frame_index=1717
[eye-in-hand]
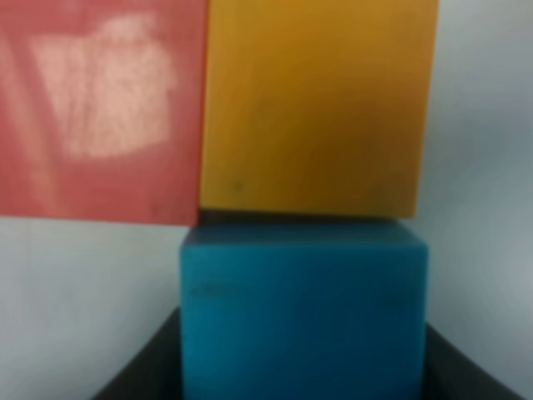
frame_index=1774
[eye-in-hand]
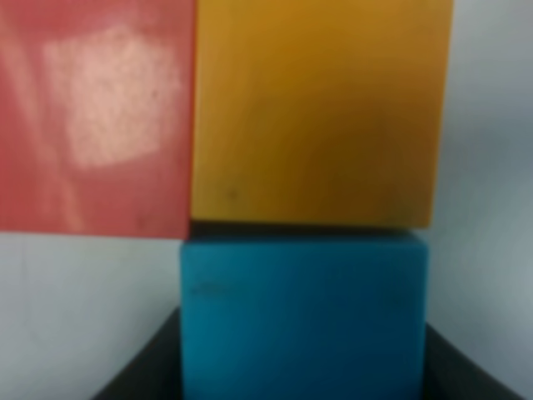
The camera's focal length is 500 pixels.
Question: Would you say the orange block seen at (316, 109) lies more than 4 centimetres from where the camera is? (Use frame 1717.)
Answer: Yes.

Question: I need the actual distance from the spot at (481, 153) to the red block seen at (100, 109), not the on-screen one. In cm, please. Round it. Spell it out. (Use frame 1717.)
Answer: Ten centimetres.

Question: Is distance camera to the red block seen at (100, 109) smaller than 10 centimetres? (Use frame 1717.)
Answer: Yes.

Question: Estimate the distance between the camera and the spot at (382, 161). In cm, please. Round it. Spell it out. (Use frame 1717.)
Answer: Nine centimetres.

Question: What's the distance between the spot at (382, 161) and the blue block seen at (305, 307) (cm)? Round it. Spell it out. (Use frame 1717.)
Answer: Three centimetres.

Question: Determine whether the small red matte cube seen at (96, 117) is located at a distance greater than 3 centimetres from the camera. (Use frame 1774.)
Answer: Yes.

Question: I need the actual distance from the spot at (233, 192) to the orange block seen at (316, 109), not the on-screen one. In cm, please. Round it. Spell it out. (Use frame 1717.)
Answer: Two centimetres.

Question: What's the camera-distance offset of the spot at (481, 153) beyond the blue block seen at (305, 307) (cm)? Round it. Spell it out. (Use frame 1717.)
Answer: Five centimetres.

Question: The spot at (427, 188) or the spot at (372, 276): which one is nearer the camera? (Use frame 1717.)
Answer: The spot at (372, 276).

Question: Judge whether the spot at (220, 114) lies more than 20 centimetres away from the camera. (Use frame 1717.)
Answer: No.

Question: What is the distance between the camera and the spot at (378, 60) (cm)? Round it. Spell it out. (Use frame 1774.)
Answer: Eight centimetres.

